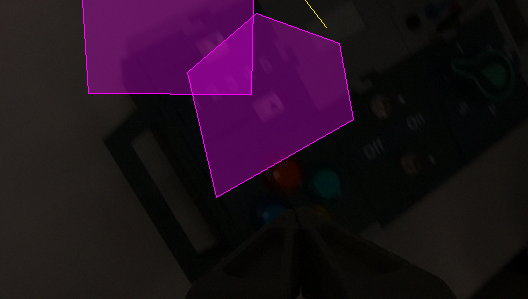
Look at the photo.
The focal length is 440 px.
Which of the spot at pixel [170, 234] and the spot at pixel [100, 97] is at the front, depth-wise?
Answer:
The spot at pixel [170, 234]
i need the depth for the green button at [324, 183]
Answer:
Roughly 0.325 m
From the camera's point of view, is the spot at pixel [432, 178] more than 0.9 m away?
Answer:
No
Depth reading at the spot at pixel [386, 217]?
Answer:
Roughly 0.350 m
